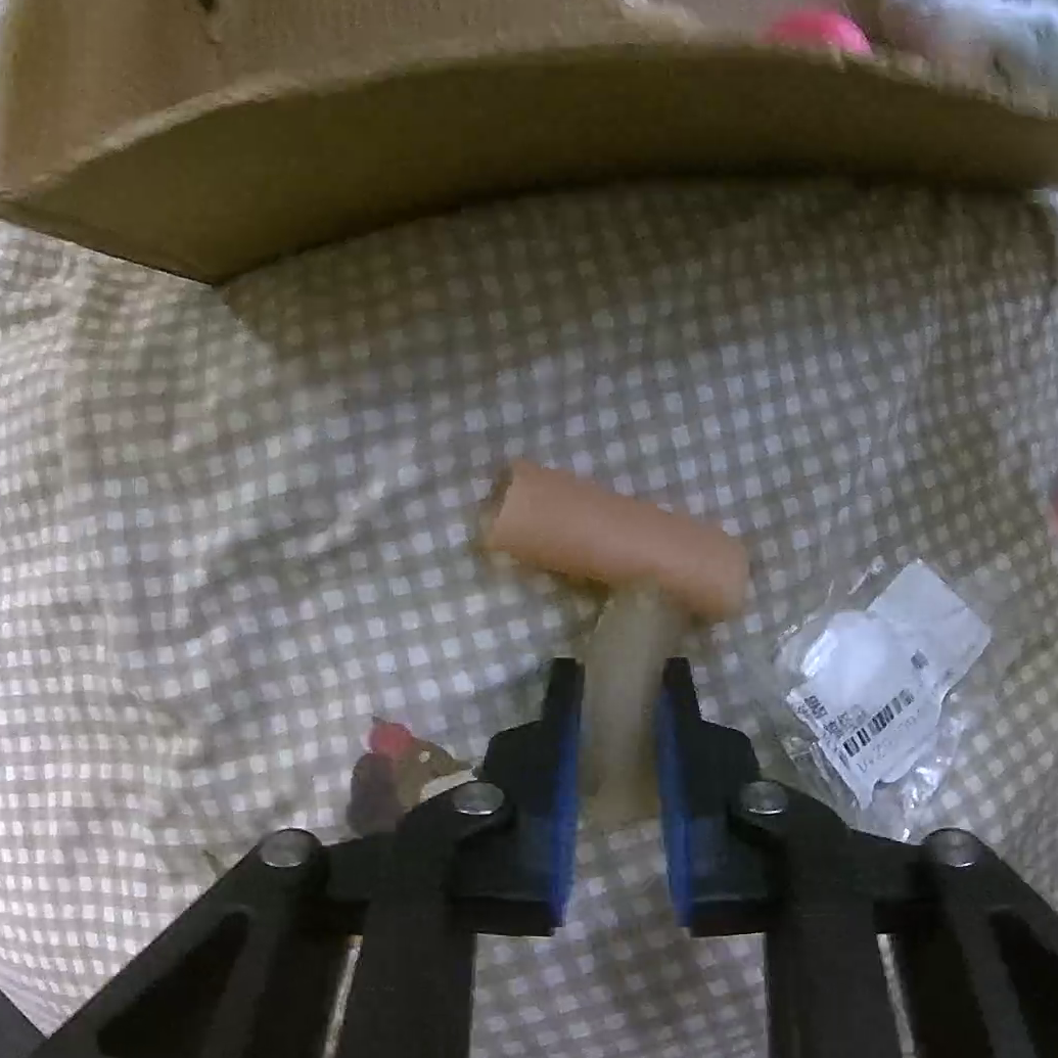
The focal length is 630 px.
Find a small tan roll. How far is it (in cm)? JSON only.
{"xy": [559, 522], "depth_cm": 11.5}
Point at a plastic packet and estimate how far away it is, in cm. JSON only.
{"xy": [877, 684], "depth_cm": 12.2}
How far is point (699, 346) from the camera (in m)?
0.134
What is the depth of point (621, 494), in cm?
12.8
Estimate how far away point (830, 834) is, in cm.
6.9
